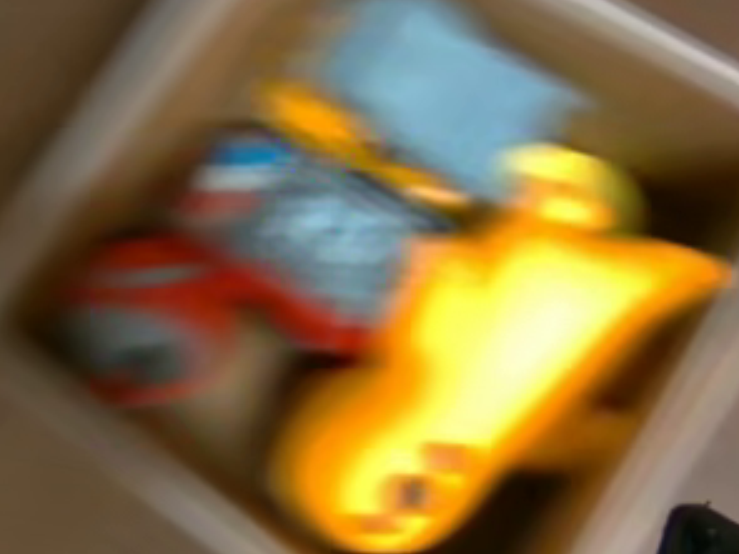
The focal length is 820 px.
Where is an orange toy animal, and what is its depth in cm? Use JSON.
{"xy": [537, 297], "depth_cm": 24.2}
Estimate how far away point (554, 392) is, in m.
0.245
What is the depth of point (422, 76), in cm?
27.3
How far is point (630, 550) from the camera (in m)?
0.297
